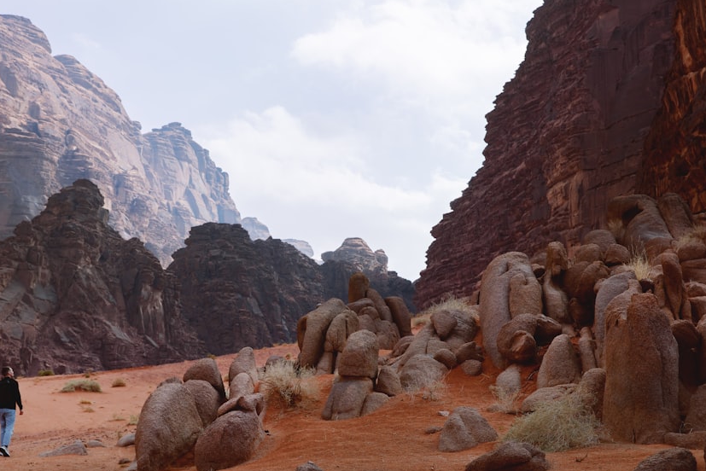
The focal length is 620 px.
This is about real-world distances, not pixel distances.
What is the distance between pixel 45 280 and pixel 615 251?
57.1 m

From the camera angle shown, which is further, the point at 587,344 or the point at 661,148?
the point at 661,148

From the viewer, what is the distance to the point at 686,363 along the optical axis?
349 inches

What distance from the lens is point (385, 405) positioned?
1176 centimetres

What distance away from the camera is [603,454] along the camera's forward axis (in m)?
7.35

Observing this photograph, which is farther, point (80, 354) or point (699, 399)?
point (80, 354)

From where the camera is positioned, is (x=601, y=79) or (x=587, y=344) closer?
(x=587, y=344)

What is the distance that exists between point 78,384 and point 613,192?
3672 cm

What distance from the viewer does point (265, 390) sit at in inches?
516

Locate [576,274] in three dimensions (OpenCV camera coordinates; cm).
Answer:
(499, 88, 1418)

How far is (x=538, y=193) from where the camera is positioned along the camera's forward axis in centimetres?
5705

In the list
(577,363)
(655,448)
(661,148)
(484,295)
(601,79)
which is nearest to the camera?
(655,448)

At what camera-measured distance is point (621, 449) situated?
24.7ft

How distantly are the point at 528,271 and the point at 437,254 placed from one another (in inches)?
2208

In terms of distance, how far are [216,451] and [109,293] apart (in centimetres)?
5993

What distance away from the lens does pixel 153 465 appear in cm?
952

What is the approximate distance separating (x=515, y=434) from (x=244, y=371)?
7.69m

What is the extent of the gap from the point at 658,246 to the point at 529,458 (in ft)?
33.4

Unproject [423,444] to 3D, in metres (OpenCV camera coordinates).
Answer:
(1.03, 3.07, 9.10)

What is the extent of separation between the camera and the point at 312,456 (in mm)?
8955

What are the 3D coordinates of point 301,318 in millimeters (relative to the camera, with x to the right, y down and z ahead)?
(-1394, 2261, 16815)

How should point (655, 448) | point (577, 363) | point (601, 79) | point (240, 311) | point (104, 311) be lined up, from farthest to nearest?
point (240, 311) > point (104, 311) > point (601, 79) > point (577, 363) > point (655, 448)

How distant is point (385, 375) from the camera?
41.3ft
